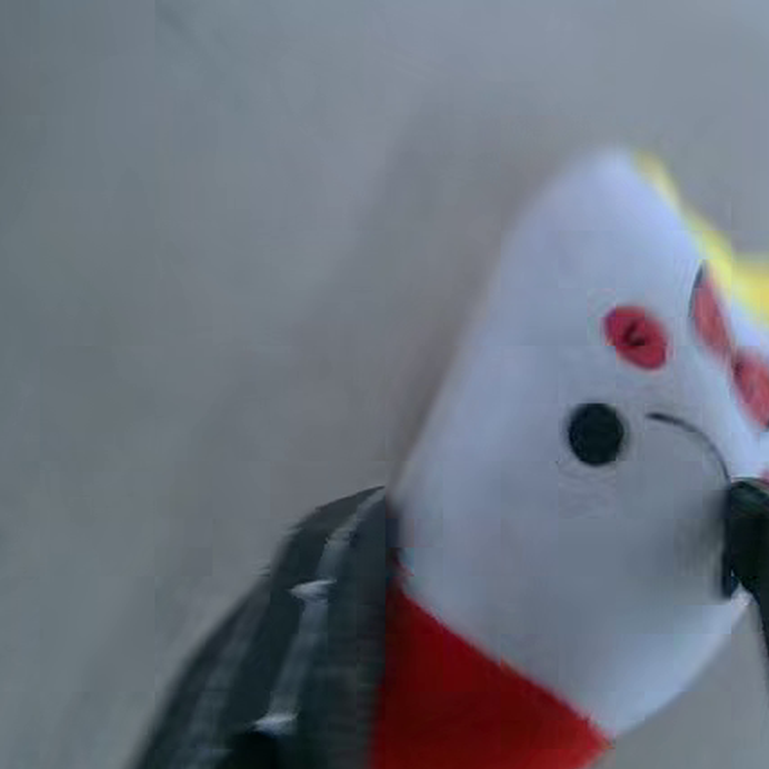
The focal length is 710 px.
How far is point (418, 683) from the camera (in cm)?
9.3
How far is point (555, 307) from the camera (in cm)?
10.7
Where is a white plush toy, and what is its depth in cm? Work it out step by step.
Position in the image: (627, 379)
Edge pixels: (410, 457), (739, 613)
Span in the image = sqrt((739 - 410)^2 + (613 - 457)^2) = 364 px
True span ≈ 5.4 cm
Depth = focal length * true span / span in the image = 710 * 5.4 / 364 = 10.5 cm
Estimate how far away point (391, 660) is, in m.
0.093
